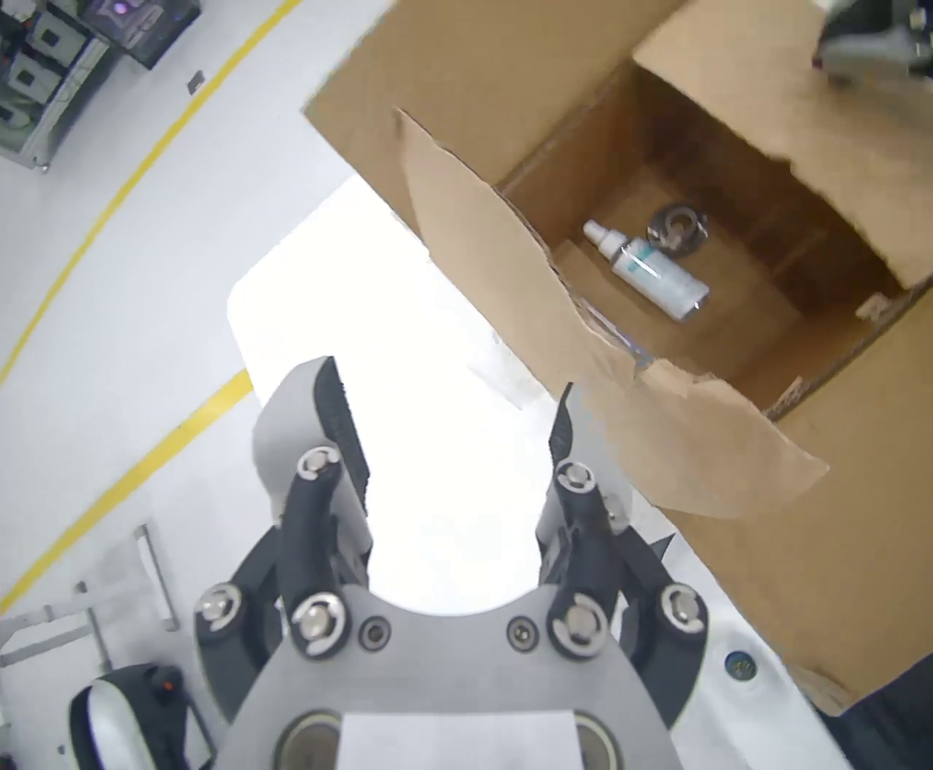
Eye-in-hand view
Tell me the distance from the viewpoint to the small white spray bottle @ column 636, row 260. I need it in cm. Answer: 33.3
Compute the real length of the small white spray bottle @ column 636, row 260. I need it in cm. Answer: 14.0
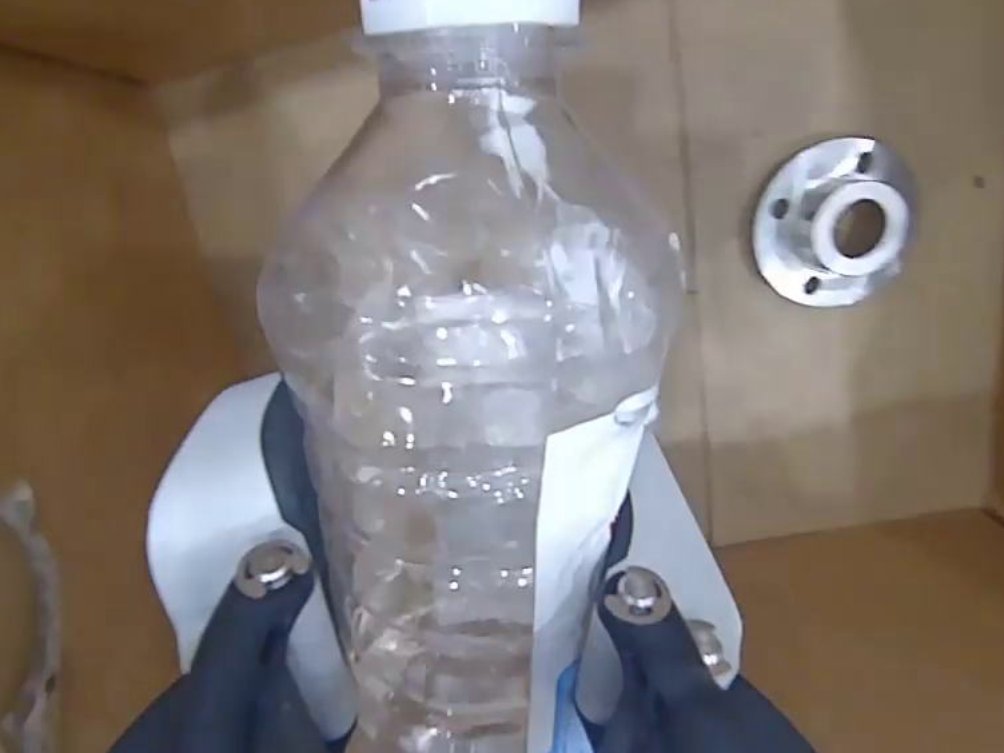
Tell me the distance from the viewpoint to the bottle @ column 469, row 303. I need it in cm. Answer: 8.2
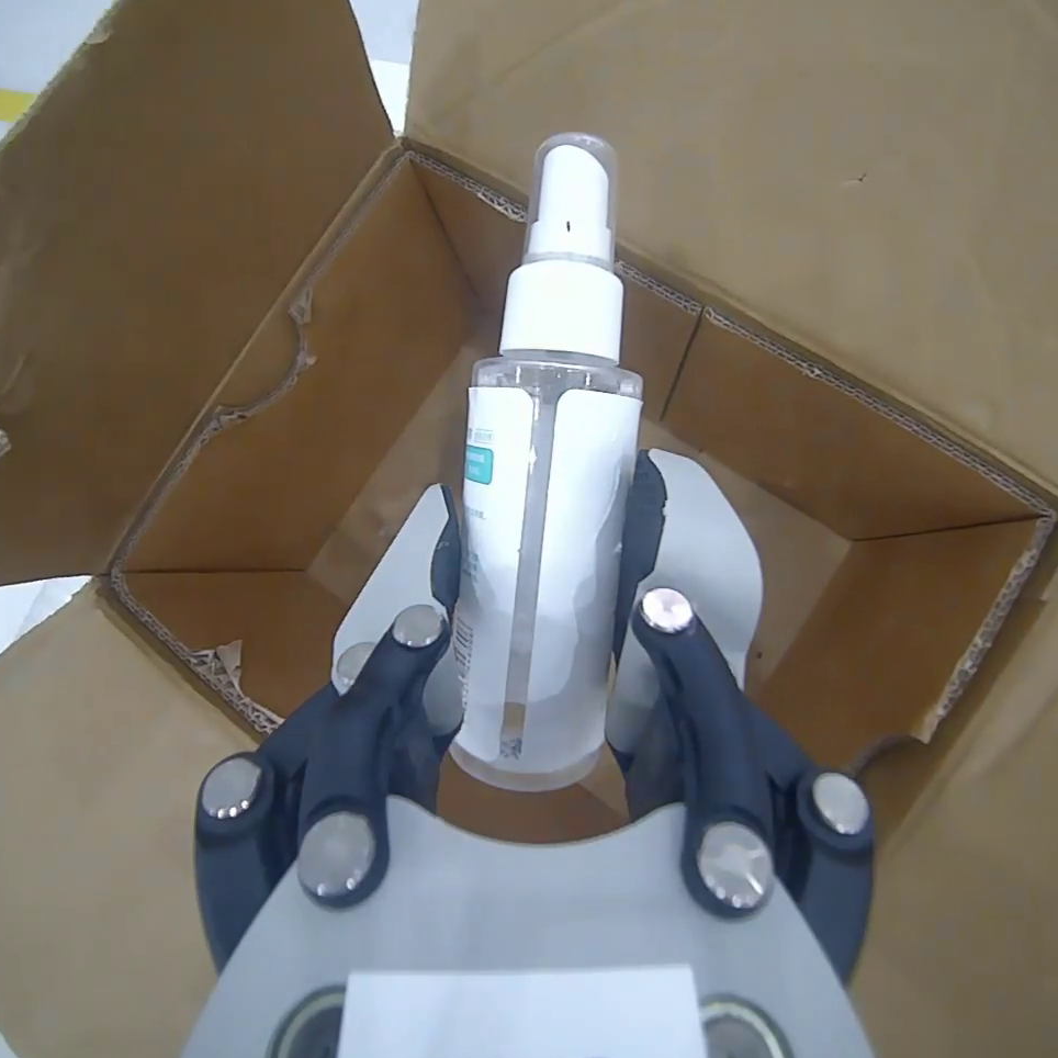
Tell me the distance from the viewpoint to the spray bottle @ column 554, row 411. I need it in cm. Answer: 10.9
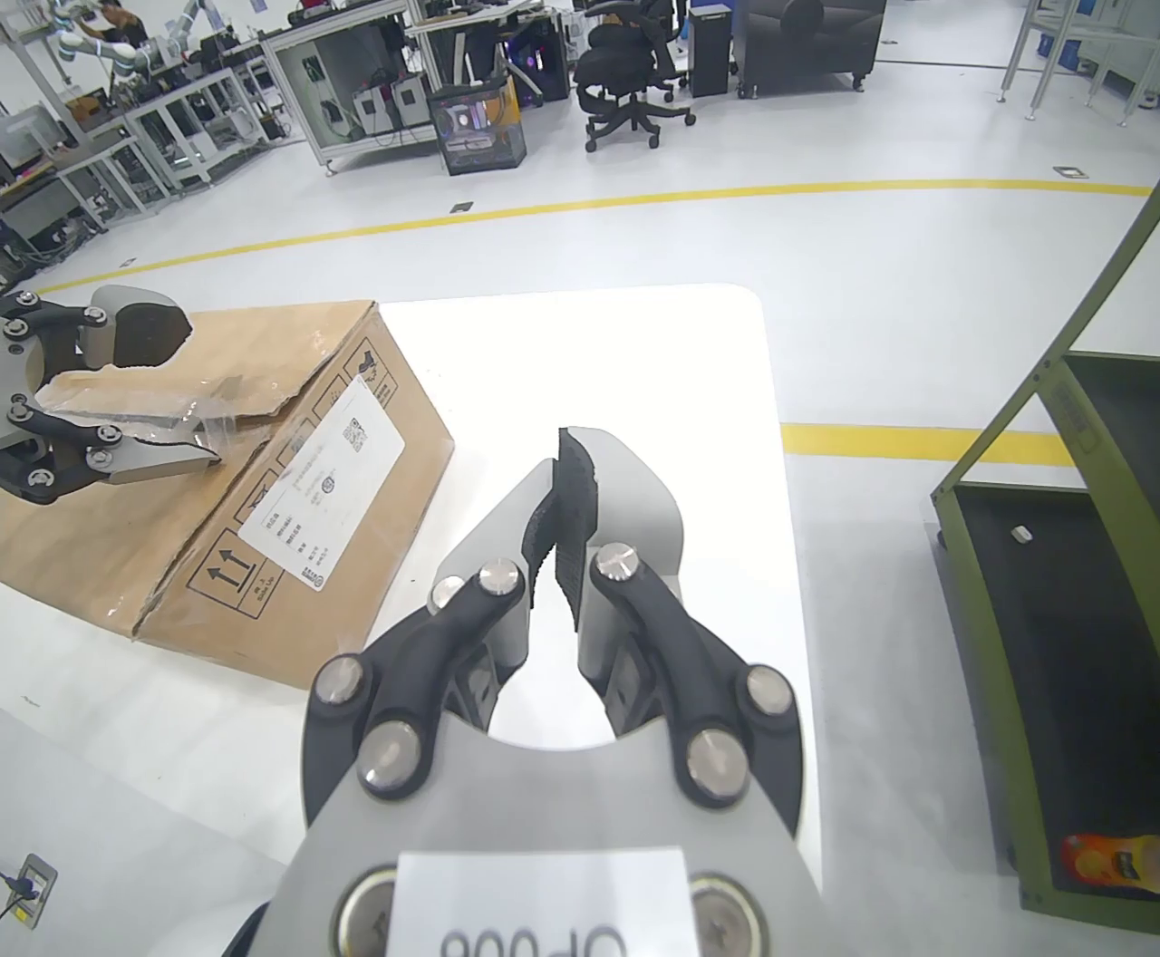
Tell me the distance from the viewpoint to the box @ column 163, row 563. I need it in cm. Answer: 20.6
